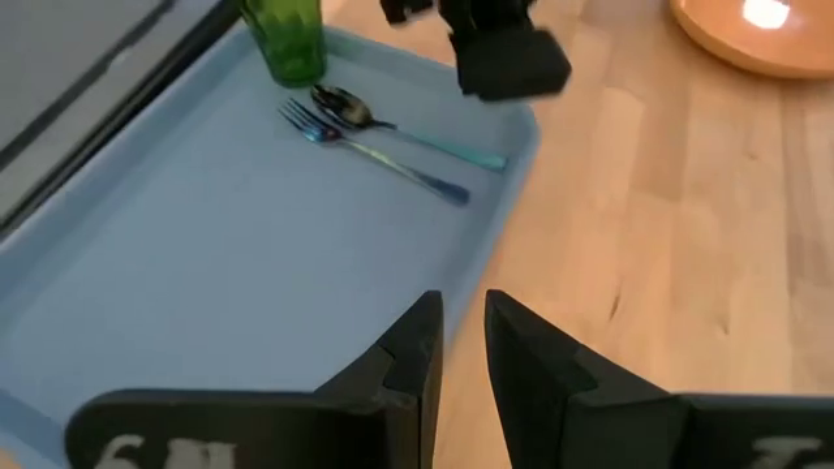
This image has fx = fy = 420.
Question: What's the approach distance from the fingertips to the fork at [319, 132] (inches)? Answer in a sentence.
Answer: Looking down the gripper's axis, the fingertips are behind the fork at [319, 132] by 13.3 inches.

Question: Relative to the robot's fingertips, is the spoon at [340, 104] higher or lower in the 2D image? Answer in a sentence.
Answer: In the 2D image, the spoon at [340, 104] appears higher than the robot's fingertips.

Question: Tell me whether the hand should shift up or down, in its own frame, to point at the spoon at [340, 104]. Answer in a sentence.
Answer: For pointing at the spoon at [340, 104], the required vertical shift in the tool frame is up.

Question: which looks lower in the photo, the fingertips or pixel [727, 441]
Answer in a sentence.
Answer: Pixel [727, 441] is lower in the photo.

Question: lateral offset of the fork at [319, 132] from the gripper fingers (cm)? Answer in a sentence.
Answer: Measured sideways from the fingers, the position of the fork at [319, 132] is 11.3 centimetres to the left.

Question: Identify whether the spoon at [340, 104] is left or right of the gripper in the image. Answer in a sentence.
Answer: To center on the spoon at [340, 104], the arm must translate left.

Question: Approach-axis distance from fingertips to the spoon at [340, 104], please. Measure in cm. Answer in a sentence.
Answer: The along-axis distance from the fingertips to the spoon at [340, 104] works out to 35.9 centimetres.

